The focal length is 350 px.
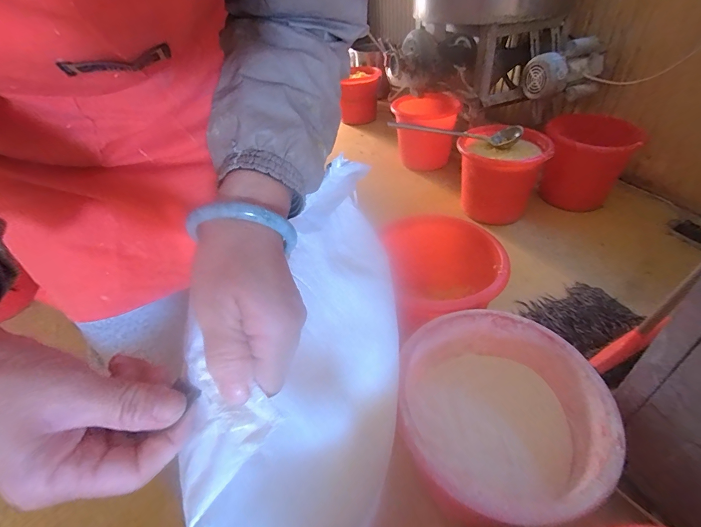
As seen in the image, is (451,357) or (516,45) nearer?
(451,357)

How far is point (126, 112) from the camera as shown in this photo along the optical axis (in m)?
0.356

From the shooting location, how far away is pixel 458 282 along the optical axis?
36.23 inches

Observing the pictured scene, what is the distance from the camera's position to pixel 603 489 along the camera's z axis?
1.454 feet

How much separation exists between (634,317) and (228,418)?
43.97 inches

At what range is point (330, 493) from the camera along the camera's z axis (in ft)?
1.083

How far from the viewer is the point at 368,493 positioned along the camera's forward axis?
40.5 cm

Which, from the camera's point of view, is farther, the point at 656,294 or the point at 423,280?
the point at 656,294

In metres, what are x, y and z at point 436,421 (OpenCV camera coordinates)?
(0.165, 0.299, 0.666)

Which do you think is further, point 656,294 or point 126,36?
point 656,294

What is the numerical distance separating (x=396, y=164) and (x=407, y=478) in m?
1.319

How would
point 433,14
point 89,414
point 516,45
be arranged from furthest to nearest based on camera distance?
point 516,45 > point 433,14 > point 89,414

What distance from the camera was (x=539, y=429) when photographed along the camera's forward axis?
61.0cm

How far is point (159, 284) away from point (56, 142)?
0.182m

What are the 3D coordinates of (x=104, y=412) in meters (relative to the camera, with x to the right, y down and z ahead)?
(-0.120, 0.072, 0.179)

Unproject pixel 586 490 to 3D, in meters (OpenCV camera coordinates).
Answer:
(0.308, 0.294, 0.449)

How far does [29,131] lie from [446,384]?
28.17 inches

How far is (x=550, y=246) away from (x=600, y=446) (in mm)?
854

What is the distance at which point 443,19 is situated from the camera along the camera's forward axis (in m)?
1.282

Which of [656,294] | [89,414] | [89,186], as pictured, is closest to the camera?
[89,414]

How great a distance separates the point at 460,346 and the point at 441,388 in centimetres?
9.3

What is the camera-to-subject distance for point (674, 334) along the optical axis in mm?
456

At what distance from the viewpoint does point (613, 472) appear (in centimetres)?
45.2
